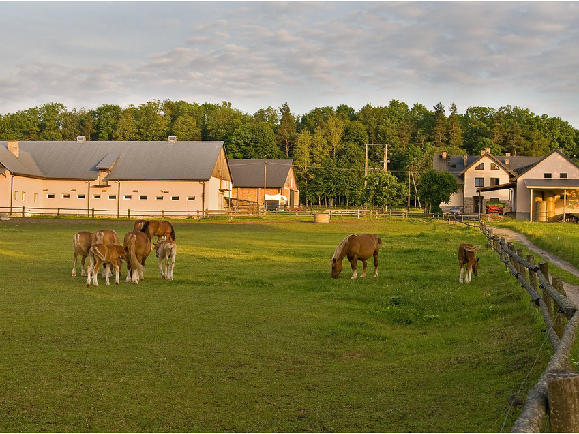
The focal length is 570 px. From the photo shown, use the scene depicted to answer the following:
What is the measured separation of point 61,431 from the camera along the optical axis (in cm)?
553

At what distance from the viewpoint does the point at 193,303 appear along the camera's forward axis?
1202 centimetres

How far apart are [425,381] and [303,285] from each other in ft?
24.8

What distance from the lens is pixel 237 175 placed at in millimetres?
77029

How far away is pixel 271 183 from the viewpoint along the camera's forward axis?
76.0m

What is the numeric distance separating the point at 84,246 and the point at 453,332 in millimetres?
10170

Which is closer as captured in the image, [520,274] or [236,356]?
[236,356]

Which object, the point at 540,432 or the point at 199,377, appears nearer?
the point at 540,432

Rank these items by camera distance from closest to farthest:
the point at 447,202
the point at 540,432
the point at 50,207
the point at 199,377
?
the point at 540,432
the point at 199,377
the point at 50,207
the point at 447,202

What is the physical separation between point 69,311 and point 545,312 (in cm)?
833

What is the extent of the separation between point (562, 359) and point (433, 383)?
2964mm

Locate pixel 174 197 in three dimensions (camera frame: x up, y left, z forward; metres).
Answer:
(1.86, 11.27, 55.65)

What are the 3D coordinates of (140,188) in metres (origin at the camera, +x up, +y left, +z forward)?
(2.81, 14.66, 55.82)

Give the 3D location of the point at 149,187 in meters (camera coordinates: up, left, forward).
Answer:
(2.87, 13.77, 55.77)

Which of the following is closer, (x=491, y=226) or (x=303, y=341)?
(x=303, y=341)

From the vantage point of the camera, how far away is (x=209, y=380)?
711 cm

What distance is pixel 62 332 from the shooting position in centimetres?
928

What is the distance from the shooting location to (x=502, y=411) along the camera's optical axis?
19.4 feet

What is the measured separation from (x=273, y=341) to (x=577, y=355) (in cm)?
430

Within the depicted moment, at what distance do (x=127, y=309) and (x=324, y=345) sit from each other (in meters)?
4.39

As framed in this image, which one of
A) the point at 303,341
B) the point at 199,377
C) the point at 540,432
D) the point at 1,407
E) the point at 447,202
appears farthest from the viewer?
the point at 447,202

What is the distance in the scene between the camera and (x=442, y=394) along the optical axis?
6.79 meters

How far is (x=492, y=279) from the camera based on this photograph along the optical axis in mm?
15420
